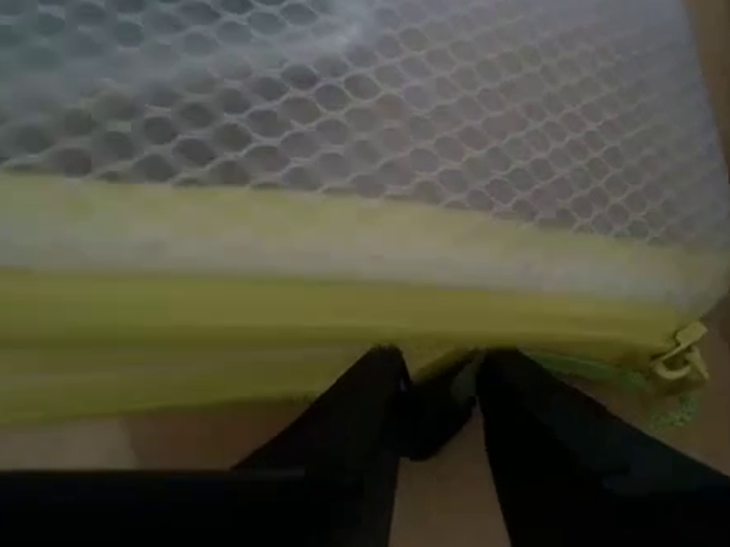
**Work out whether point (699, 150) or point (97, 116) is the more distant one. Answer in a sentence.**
I think point (699, 150).

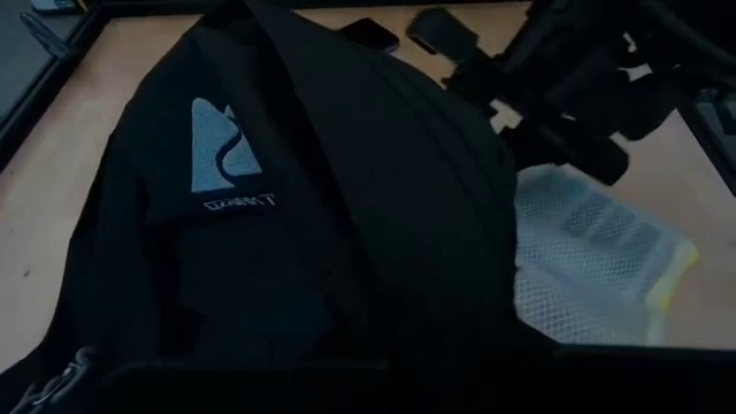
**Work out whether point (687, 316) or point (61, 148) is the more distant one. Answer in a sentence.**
I think point (61, 148).

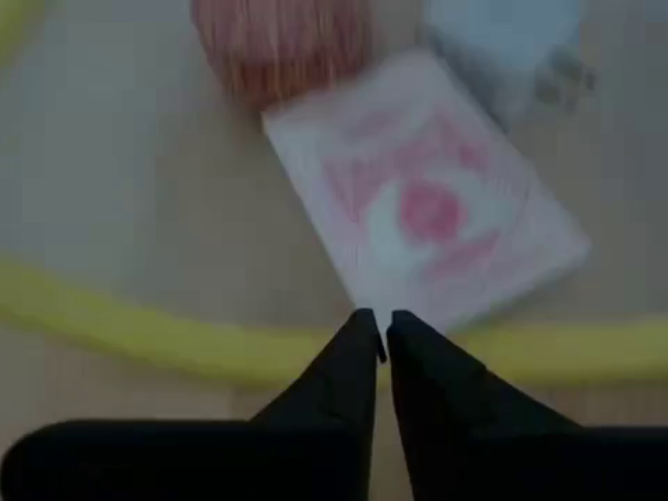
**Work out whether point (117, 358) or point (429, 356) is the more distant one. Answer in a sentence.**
I think point (117, 358).

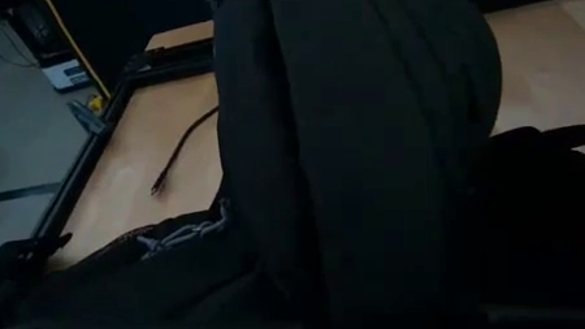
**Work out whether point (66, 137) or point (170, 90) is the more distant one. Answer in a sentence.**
I think point (66, 137).

